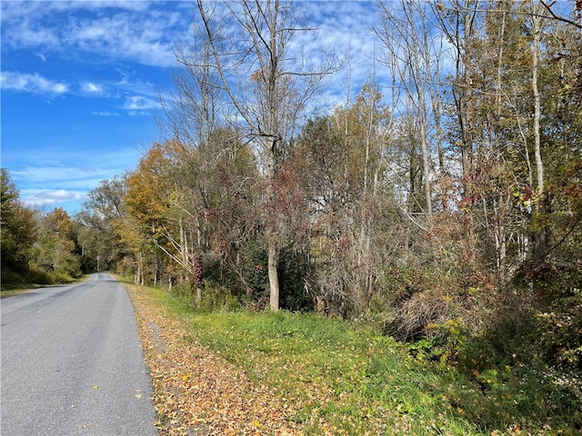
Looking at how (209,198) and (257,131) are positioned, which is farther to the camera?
(209,198)

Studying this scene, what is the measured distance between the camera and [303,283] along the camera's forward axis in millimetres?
14258

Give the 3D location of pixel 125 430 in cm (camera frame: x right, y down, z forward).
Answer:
(-192, 246, 438)

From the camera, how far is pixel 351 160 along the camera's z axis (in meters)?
15.1

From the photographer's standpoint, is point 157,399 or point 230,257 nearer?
point 157,399

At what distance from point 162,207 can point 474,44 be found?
2272 cm

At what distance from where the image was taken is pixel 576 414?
4168 millimetres

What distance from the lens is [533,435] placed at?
4.13 metres

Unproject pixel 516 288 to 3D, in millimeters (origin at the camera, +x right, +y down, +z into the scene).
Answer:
(4163, 1304, 7012)

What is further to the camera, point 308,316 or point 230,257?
point 230,257

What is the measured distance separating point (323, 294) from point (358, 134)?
1033cm

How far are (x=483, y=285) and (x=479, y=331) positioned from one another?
42.0 inches

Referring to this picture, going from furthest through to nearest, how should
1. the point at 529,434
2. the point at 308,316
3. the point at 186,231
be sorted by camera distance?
the point at 186,231, the point at 308,316, the point at 529,434

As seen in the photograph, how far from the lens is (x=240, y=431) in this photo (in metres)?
4.45

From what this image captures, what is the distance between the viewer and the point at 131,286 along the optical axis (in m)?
33.2

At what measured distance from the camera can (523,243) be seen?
28.0 ft

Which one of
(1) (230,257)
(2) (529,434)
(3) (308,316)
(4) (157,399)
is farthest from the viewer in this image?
(1) (230,257)

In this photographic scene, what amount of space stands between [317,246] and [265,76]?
6.17m

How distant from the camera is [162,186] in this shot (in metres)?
26.9

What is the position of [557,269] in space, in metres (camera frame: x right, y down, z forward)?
(4.33, 0.83, 6.14)

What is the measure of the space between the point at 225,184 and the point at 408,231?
7524 mm

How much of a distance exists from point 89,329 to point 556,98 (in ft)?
42.5

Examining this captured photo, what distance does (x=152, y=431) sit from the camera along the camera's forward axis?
4391 millimetres
